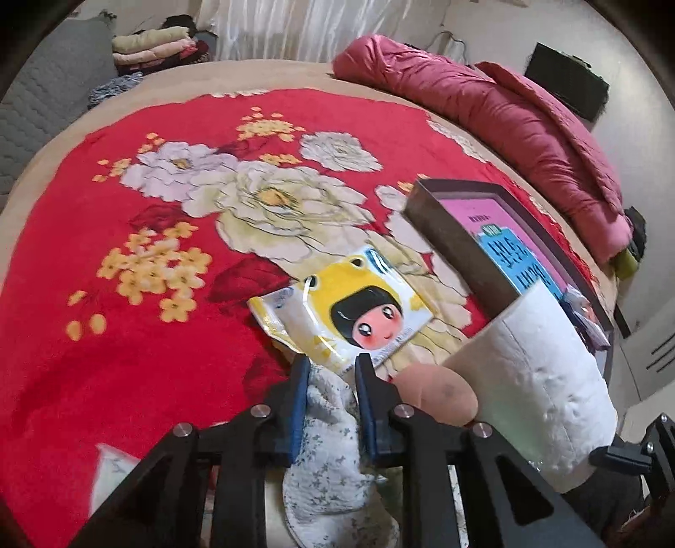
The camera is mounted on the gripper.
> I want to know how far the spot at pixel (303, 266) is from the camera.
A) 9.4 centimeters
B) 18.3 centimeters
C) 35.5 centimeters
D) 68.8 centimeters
B) 18.3 centimeters
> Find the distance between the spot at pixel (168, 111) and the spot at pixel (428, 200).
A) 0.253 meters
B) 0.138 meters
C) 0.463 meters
C) 0.463 meters
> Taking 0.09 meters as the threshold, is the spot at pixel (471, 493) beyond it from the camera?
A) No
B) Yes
A) No
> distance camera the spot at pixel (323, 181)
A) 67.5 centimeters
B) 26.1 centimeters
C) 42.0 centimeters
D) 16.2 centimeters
B) 26.1 centimeters
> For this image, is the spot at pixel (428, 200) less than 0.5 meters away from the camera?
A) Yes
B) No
A) Yes
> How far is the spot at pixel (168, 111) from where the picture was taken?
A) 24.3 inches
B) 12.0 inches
B) 12.0 inches
